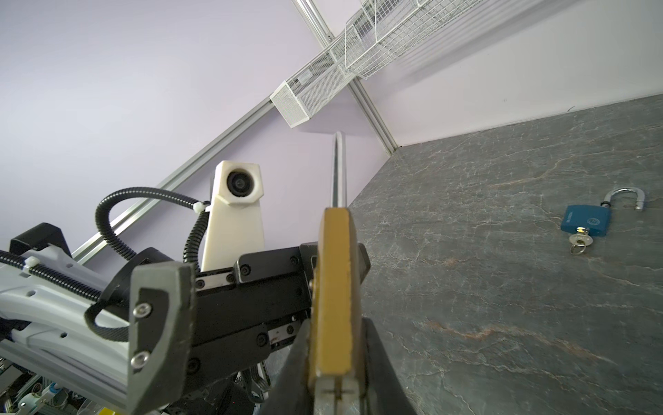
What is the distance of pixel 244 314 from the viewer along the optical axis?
0.15m

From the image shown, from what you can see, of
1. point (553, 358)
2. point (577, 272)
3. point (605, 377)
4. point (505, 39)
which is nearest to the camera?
point (605, 377)

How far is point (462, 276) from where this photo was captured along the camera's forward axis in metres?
0.34

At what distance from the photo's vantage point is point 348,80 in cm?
64.8

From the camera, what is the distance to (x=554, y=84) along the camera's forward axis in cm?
46.1

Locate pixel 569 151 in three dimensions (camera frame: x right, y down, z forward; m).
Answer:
(0.383, -0.072, 0.380)

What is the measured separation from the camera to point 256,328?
0.14 meters

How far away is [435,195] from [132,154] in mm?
717

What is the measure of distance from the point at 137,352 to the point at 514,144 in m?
0.61

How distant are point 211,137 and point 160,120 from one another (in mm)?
117

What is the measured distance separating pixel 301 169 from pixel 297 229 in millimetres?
182

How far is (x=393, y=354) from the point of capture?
0.33 metres

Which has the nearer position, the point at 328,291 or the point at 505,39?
the point at 328,291

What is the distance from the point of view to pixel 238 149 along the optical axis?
66.4 centimetres

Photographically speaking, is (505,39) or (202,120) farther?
(202,120)

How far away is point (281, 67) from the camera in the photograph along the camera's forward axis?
0.71 m

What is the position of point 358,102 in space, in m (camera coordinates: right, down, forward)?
(0.087, -0.329, 0.841)

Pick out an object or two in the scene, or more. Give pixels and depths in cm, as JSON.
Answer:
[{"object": "key", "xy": [579, 239], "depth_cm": 27.6}]
